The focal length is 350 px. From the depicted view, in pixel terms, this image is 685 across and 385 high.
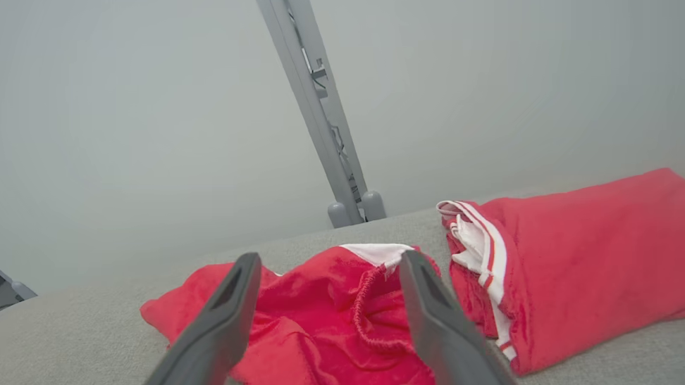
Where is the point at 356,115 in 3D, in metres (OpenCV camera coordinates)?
(0.023, -0.131, 0.596)

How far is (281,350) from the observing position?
8.01 inches

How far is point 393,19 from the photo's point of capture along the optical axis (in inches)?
20.07

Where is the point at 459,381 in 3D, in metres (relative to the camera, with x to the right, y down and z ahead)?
(0.023, 0.038, 0.068)

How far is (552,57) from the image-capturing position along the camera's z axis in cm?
51.8

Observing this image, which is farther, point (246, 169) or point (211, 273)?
point (246, 169)

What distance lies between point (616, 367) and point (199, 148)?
0.630 meters

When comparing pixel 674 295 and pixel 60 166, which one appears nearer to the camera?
pixel 674 295

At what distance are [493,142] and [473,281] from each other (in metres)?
0.401

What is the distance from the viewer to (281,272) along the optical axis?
36.3 cm

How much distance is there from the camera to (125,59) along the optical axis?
546mm

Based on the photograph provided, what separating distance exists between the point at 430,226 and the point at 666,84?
464 millimetres

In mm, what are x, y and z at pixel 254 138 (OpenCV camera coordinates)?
(-158, -97, 615)

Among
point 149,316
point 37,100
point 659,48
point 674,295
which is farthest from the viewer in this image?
point 37,100

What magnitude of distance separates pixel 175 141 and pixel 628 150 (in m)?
0.779

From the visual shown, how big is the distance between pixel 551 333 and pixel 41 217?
3.134ft

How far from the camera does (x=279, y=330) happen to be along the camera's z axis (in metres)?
0.232

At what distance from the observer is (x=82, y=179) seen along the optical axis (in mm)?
672

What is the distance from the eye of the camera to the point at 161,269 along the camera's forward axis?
1.535ft

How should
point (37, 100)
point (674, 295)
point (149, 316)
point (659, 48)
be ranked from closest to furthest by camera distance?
1. point (674, 295)
2. point (149, 316)
3. point (659, 48)
4. point (37, 100)

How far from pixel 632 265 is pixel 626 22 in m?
0.433

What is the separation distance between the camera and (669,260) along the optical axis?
220 millimetres

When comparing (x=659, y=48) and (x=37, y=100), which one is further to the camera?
(x=37, y=100)
